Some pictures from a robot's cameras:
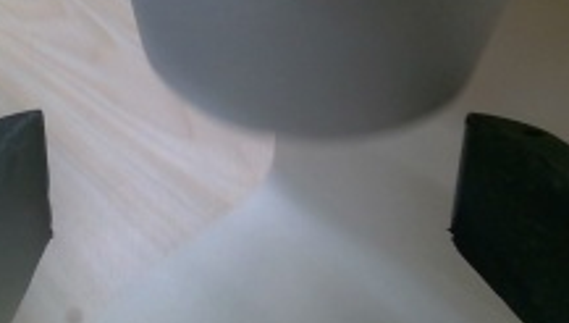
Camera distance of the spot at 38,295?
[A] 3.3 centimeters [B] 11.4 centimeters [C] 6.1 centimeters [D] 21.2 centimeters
D
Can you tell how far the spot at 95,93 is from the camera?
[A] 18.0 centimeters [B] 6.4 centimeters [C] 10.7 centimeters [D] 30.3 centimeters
D
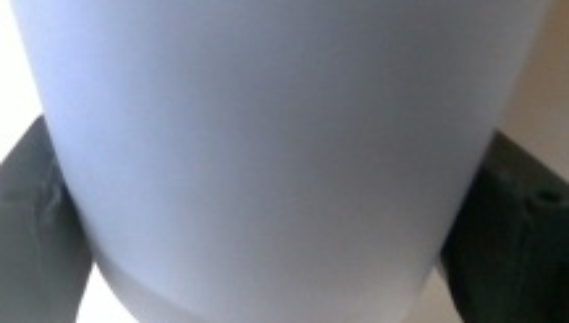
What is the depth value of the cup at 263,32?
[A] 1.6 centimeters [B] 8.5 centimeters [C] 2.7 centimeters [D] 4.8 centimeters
D
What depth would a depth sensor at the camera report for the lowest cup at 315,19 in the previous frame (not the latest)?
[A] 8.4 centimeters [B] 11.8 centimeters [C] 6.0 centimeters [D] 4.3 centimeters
A
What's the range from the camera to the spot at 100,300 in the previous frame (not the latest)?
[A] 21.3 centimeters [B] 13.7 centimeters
A
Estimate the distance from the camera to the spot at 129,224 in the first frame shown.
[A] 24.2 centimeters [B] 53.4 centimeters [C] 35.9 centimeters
A
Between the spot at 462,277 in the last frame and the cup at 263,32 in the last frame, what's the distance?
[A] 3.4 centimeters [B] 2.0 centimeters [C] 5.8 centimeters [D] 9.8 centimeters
C
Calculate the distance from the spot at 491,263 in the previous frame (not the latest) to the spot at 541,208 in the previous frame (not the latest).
1.5 centimeters
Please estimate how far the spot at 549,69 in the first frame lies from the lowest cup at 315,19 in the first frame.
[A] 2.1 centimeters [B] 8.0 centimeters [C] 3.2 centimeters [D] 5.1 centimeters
B
